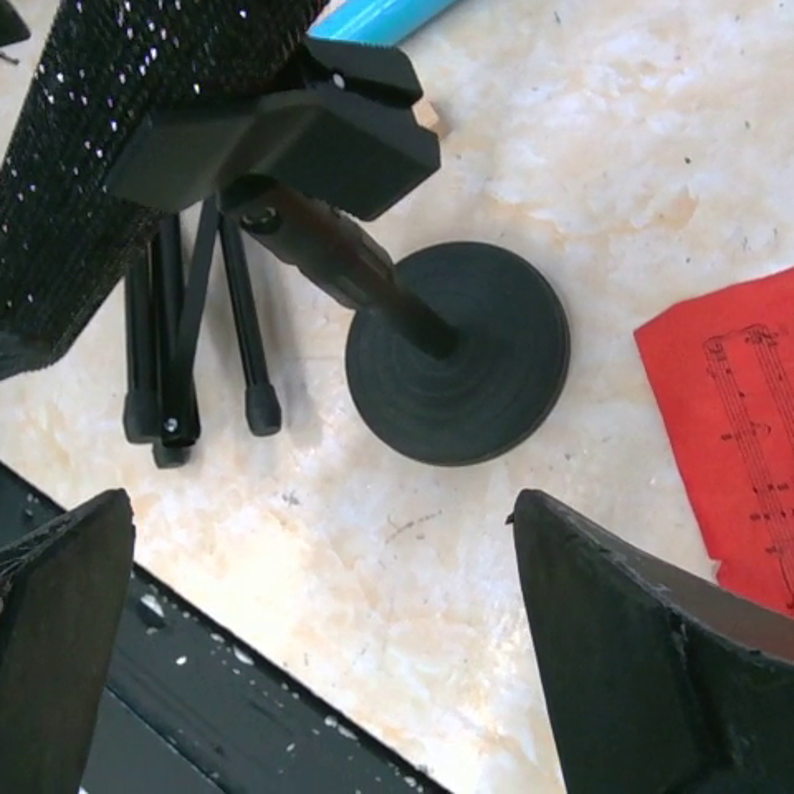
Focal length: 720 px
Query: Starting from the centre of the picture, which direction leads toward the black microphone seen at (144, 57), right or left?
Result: left
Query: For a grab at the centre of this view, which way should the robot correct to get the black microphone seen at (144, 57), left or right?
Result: left
